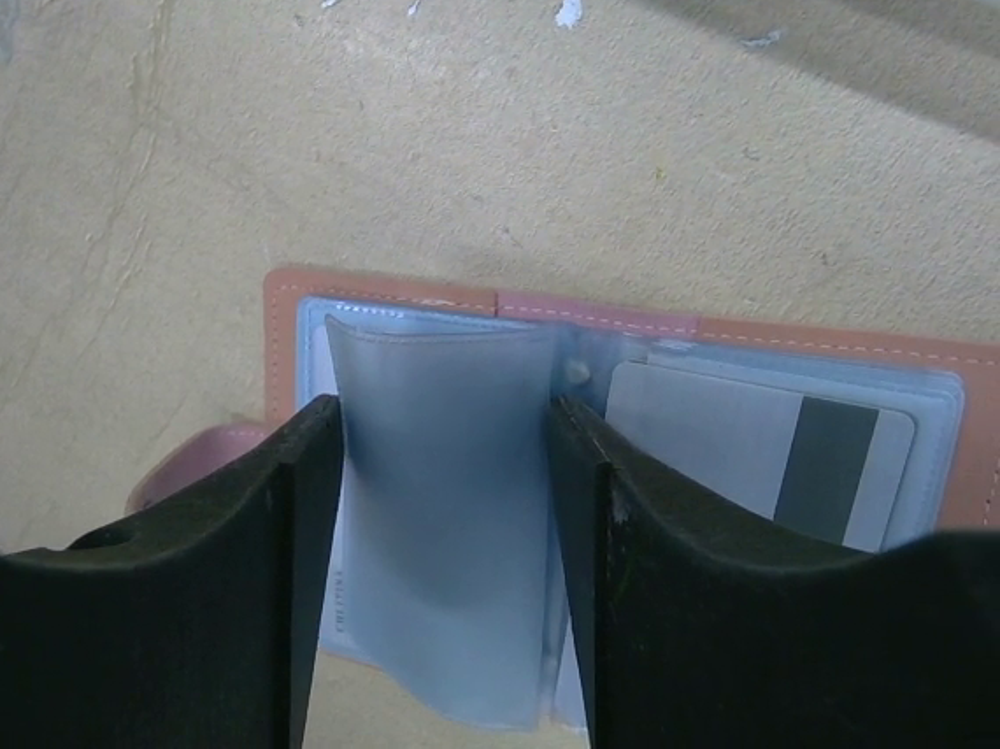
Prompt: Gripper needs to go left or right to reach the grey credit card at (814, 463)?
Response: right

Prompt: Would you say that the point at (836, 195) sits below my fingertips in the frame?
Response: no

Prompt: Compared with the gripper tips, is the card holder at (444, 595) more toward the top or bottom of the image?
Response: bottom

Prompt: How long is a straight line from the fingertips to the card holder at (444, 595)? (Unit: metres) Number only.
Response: 0.045

